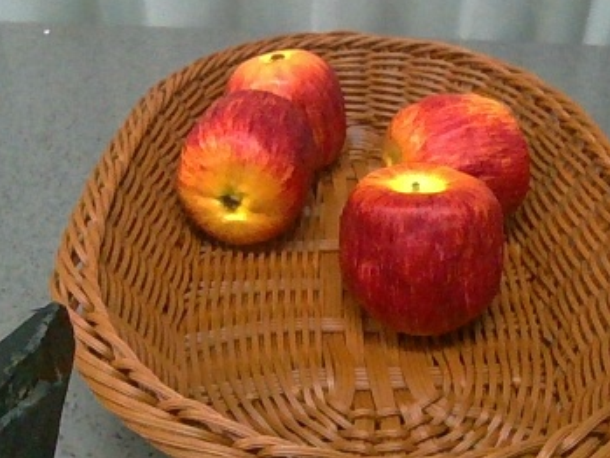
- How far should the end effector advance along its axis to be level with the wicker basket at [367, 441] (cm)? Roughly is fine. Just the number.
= 9
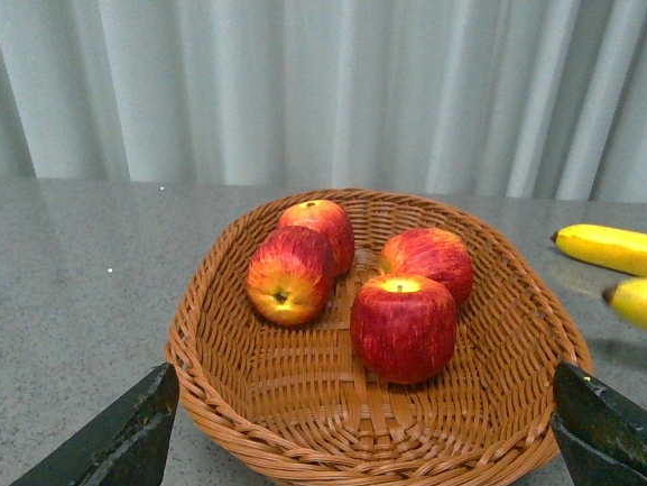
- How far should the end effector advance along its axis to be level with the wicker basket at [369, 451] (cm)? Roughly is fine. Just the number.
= 9
